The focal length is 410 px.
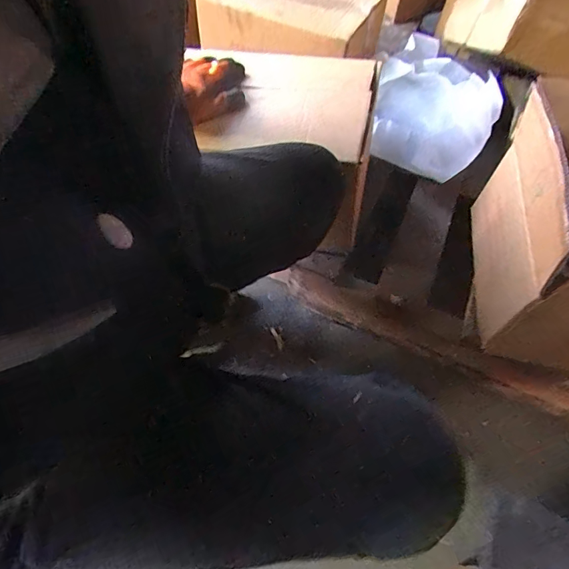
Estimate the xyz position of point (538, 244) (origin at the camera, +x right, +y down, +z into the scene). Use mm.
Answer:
(332, -53, 540)

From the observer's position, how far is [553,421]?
70.8 centimetres

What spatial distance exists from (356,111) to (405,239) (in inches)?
11.28

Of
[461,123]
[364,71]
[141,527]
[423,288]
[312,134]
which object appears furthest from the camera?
[461,123]

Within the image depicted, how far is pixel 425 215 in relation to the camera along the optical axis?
824mm

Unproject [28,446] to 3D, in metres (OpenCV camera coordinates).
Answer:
(-0.189, 0.120, 0.305)

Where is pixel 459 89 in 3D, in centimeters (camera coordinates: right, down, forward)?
(38.1, -42.5, 89.8)

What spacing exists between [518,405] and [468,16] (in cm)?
98.6

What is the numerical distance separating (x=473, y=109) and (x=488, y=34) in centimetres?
31.3

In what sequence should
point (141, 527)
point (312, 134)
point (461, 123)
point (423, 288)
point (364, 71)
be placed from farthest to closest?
point (461, 123), point (423, 288), point (364, 71), point (312, 134), point (141, 527)

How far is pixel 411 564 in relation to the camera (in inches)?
24.76

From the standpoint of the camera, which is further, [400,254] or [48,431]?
[400,254]

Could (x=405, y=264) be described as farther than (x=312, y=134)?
Yes

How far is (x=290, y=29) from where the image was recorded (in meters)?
0.889

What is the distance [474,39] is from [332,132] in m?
0.741

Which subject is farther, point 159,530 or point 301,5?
point 301,5

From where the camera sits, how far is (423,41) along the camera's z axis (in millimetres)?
1028

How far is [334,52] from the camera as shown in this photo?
861 millimetres

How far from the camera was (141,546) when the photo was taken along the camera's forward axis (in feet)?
0.990

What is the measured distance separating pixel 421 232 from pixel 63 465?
0.707 meters

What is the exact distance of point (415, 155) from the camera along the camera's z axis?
0.858m

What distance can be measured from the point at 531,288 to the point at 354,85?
1.316ft

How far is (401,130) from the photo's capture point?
880 millimetres
